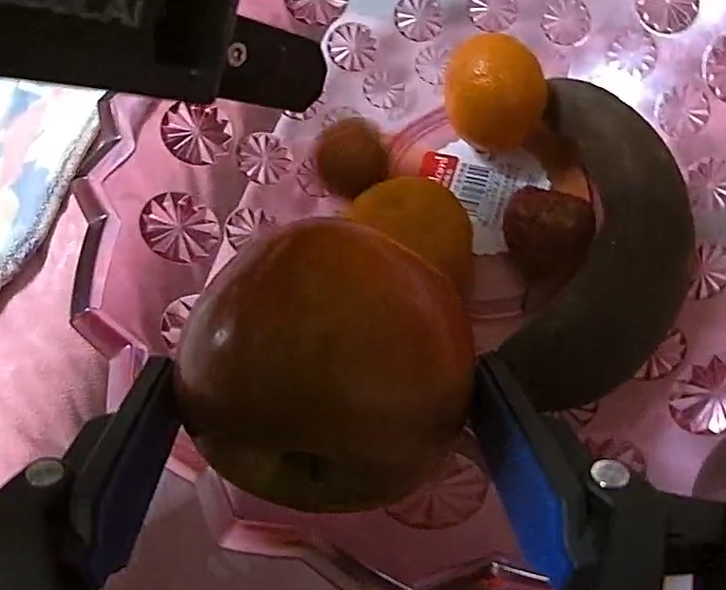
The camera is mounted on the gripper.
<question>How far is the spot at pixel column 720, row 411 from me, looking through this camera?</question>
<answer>Around 12.0 cm.</answer>
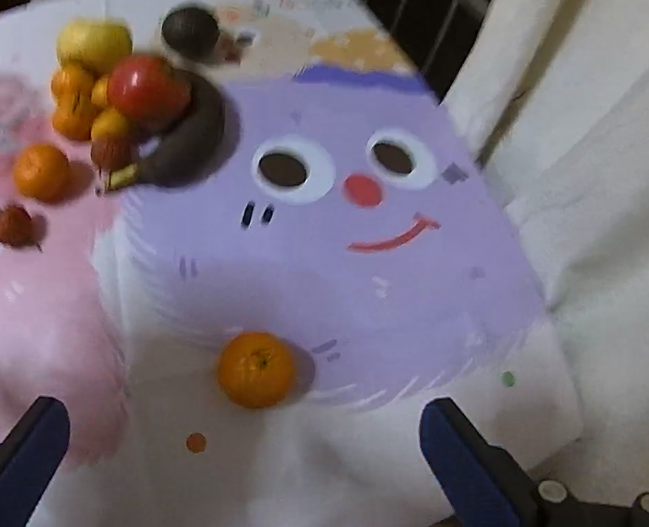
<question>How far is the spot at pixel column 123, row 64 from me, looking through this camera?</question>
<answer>Around 27.2 cm.</answer>
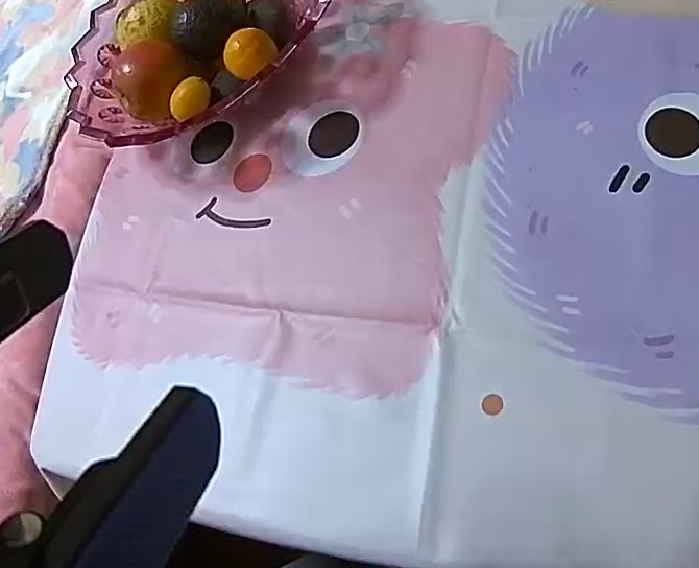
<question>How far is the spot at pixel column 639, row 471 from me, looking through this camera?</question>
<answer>Around 31.4 cm.</answer>
